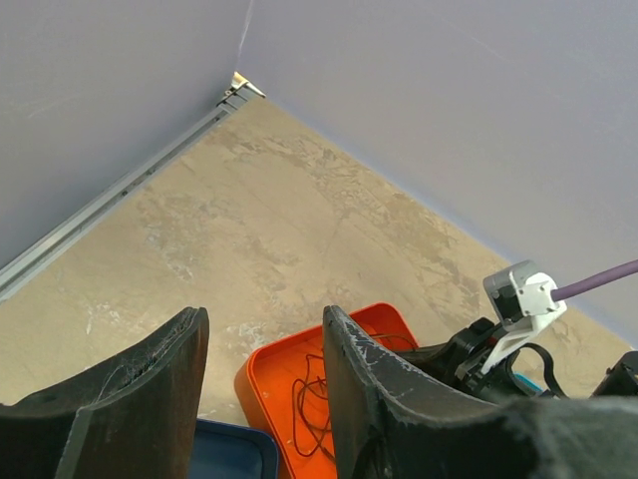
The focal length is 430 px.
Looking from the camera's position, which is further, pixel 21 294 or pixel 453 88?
pixel 453 88

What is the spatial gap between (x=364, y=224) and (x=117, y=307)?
0.342m

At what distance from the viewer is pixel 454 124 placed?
23.39 inches

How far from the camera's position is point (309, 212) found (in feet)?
1.920

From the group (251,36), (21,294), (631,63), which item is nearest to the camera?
(21,294)

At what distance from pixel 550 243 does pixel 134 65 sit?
0.602 metres

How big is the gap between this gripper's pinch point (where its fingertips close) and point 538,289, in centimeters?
22.5

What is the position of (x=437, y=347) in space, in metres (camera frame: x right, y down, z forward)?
(0.097, 0.090, 0.363)

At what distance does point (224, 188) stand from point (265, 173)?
0.068m

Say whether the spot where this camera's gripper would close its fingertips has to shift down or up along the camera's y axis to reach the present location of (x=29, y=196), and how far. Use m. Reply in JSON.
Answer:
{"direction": "up", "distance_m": 0.071}

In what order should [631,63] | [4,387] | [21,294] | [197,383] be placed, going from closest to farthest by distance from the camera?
[197,383] < [4,387] < [21,294] < [631,63]

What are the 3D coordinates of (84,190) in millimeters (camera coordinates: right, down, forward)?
(-277, -58, 485)

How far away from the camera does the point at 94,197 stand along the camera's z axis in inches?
19.90

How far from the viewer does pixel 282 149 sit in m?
0.632

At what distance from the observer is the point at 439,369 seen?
34.5cm

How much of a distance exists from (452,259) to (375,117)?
0.775ft

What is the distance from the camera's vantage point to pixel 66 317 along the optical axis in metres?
0.395

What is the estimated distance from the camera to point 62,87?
0.373 meters

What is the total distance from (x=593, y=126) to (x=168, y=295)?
524mm

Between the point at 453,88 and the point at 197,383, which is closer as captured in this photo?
the point at 197,383

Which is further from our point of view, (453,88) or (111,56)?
(453,88)

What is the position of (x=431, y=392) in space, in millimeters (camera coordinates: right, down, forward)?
(20, 27, 76)

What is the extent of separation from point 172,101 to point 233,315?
12.06 inches

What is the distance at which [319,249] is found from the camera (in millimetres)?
556

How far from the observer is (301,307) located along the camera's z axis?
500 millimetres

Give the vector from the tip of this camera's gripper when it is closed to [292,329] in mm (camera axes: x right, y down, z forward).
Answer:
(-11, 75, 333)

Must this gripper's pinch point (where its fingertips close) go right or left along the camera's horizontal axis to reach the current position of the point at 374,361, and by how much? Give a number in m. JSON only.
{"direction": "right", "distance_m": 0.031}
